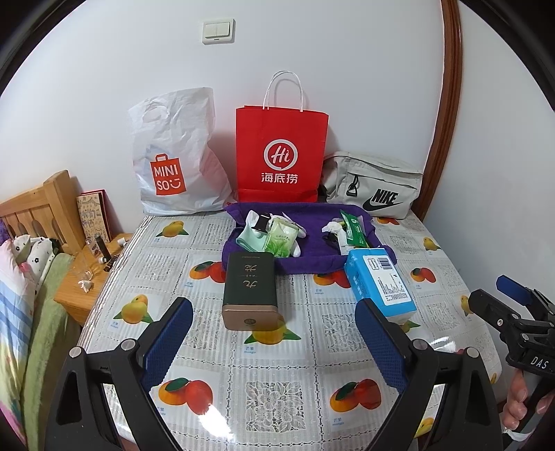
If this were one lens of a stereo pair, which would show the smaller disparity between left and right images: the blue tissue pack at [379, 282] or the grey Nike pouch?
the grey Nike pouch

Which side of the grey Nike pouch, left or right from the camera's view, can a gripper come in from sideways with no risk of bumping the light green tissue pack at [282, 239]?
right

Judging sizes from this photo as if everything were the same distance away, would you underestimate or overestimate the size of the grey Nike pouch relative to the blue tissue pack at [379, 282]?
underestimate

